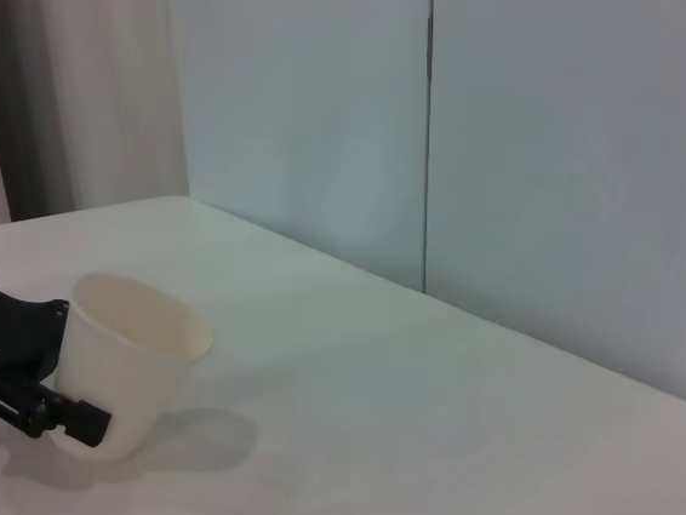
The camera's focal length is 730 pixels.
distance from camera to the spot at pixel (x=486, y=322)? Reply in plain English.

Estimated at 57.7cm.

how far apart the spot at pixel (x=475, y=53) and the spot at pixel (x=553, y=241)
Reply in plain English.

14.6cm or so.

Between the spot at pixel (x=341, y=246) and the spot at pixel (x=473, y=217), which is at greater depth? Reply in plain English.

The spot at pixel (x=341, y=246) is further away.

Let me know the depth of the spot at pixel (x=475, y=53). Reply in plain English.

Approximately 53.1cm.

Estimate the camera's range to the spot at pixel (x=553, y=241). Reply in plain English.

The camera is 52.1cm from the spot at pixel (x=553, y=241).

